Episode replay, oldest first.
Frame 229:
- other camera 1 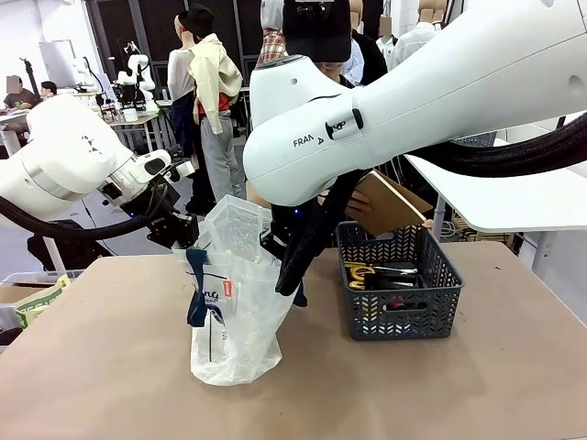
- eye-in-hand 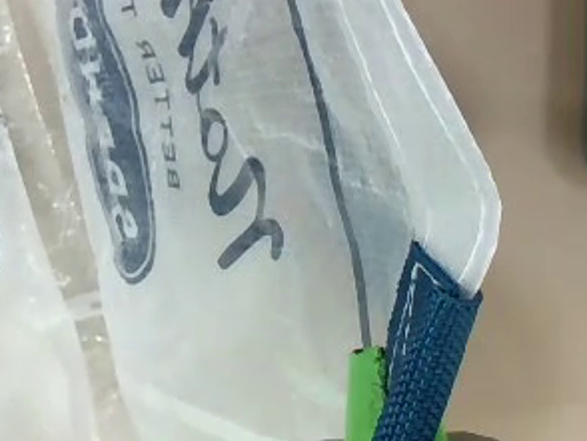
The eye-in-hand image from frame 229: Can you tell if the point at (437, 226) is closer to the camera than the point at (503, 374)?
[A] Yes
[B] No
A
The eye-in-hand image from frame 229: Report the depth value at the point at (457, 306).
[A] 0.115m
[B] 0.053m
A
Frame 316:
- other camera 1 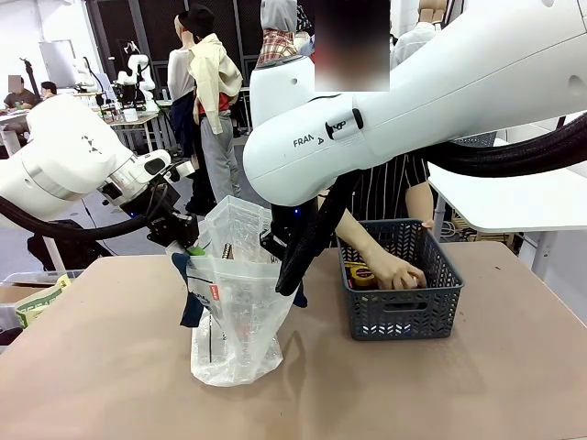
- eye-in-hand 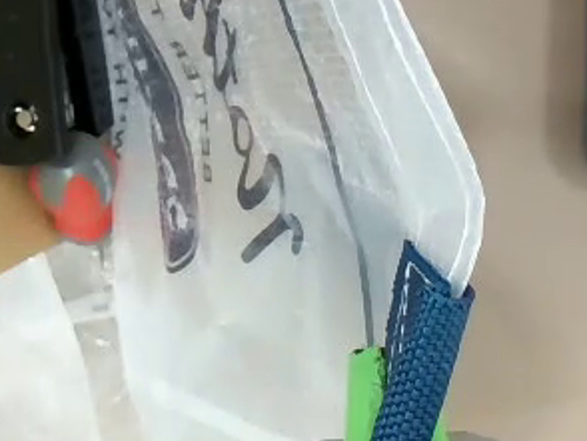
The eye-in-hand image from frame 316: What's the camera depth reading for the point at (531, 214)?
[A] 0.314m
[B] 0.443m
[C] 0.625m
A
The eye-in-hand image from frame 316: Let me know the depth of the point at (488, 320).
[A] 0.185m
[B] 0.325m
B
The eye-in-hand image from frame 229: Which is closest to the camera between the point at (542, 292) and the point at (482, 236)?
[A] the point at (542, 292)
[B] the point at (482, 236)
B
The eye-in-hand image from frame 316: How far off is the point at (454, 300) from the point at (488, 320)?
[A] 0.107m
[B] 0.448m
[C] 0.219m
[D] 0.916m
C
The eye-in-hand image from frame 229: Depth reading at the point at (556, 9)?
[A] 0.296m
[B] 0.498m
A
